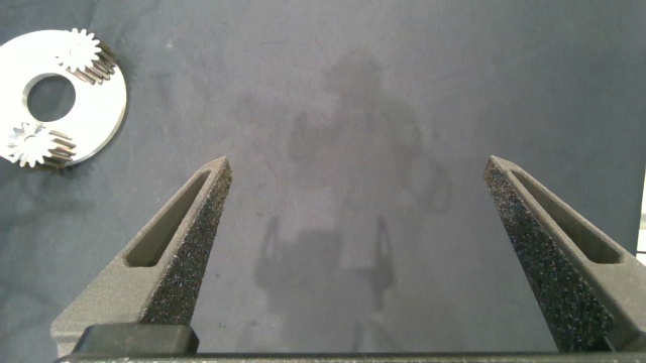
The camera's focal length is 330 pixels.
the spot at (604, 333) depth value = 7 cm
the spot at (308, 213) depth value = 33 cm
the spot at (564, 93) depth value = 36 cm
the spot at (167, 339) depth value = 6 cm
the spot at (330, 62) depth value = 35 cm
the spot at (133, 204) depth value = 32 cm
